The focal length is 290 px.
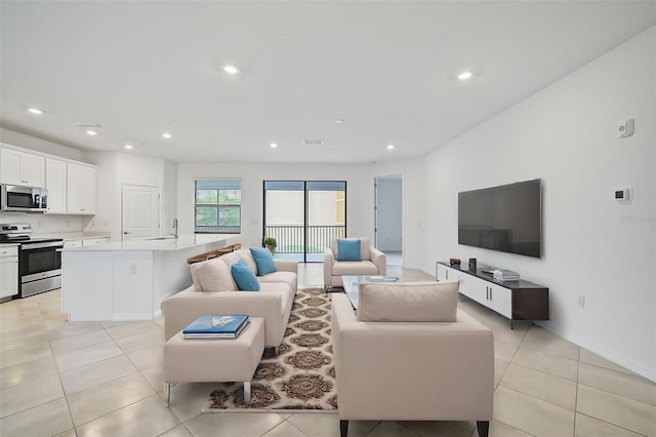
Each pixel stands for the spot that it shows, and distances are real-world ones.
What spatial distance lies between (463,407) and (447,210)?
447 cm

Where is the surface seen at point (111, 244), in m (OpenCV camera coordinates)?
(-2.98, 0.36, 3.93)

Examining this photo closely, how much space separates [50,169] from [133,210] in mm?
1599

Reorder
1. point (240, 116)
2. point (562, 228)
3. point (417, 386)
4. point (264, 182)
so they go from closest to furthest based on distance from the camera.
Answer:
point (417, 386), point (562, 228), point (240, 116), point (264, 182)

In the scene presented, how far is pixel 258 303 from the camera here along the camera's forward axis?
2.43 meters

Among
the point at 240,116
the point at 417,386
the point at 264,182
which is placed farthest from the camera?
the point at 264,182

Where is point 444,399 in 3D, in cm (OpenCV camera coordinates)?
(63, 98, 155)

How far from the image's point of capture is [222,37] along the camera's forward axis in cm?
230

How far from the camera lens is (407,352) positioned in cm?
154

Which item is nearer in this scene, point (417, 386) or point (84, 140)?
point (417, 386)

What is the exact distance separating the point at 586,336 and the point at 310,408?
2723 mm

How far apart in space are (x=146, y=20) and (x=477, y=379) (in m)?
3.21

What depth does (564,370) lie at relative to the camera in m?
2.32

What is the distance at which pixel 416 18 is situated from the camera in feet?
6.79

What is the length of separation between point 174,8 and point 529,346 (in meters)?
4.11

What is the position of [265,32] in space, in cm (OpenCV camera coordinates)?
(-49, -146, 224)

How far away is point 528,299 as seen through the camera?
3064 mm

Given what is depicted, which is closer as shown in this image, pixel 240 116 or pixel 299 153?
pixel 240 116

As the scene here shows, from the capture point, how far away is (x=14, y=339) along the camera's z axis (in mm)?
2904

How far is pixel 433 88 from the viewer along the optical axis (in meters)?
3.17

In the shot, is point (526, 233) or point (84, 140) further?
point (84, 140)

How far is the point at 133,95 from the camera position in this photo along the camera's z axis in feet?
11.1

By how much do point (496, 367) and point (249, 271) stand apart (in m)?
2.33
